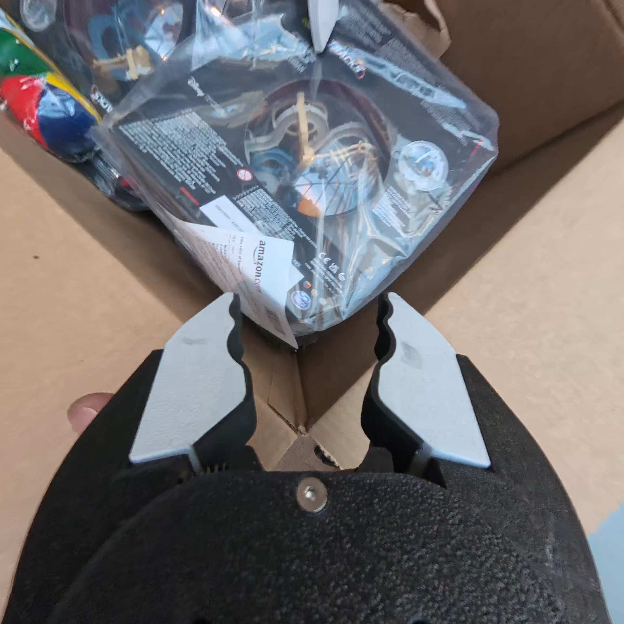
<question>At what distance from the camera does the spot at (120,454) appear? No need to be exact. Reply in plain English.</question>
<answer>The distance from the camera to the spot at (120,454) is 6 centimetres.</answer>
<question>Is the spot at (303,352) nearer the camera than the spot at (241,44) is?</question>
<answer>no</answer>
<question>how far apart the spot at (303,352) and the spot at (197,342)
No need to be exact. Reply in plain English.</question>
<answer>The distance of the spot at (303,352) from the spot at (197,342) is about 27 centimetres.</answer>
<question>Distance, the spot at (467,224) to the spot at (120,454)? No need to be exact. Reply in plain English.</question>
<answer>The direct distance between the spot at (467,224) and the spot at (120,454) works out to 30 centimetres.</answer>
<question>If I'm looking through this camera, how far away is the spot at (128,226)? No need to be exact. Reply in plain English.</question>
<answer>The depth of the spot at (128,226) is 24 centimetres.</answer>
<question>What depth would a depth sensor at the camera report for the spot at (197,342)? No need to be exact. Reply in plain English.</question>
<answer>The camera is separated from the spot at (197,342) by 9 centimetres.</answer>
<question>The spot at (241,44) from the spot at (320,16), distance? No need to be exact. Reply in plain English.</question>
<answer>The distance separating the spot at (241,44) and the spot at (320,16) is roughly 6 centimetres.</answer>
